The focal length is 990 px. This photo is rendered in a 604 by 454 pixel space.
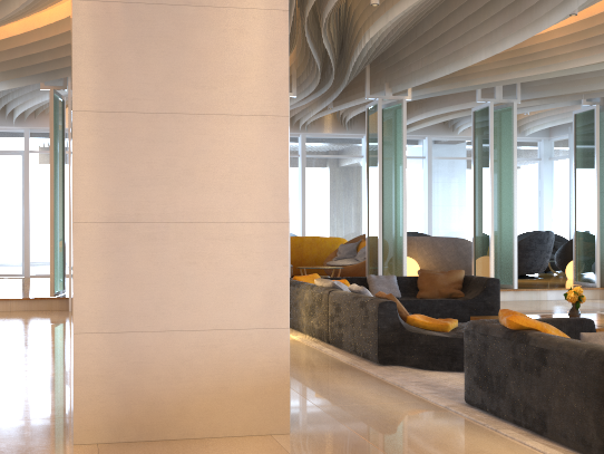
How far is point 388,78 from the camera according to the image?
53.7 ft

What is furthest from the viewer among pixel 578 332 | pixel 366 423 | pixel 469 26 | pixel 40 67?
pixel 40 67

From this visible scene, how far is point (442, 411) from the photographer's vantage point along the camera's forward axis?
656cm

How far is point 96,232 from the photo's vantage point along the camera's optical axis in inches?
220

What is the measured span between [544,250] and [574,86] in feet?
16.3

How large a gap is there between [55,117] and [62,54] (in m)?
1.67

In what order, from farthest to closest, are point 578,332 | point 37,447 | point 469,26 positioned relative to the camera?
point 469,26
point 578,332
point 37,447

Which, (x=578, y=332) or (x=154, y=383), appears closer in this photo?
(x=154, y=383)

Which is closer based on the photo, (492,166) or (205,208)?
(205,208)

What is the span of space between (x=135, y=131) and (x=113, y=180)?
307 mm

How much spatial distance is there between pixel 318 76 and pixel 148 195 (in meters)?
9.99

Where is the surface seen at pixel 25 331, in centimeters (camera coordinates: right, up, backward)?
(-333, -126, -1188)

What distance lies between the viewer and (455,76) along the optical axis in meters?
15.8

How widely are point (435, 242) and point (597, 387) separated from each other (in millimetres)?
14298

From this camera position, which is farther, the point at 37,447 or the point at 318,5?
the point at 318,5

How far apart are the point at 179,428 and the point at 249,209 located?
1.33 meters

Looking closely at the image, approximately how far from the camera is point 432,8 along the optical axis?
1257cm

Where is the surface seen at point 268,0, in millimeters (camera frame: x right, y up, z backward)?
(-200, 1330, -5816)

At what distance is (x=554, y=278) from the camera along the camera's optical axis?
2075cm

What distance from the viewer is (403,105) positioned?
16431 millimetres

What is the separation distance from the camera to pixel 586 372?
201 inches

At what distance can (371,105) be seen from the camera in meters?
16.8

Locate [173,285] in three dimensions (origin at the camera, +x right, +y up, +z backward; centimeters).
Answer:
(-74, -33, -568)
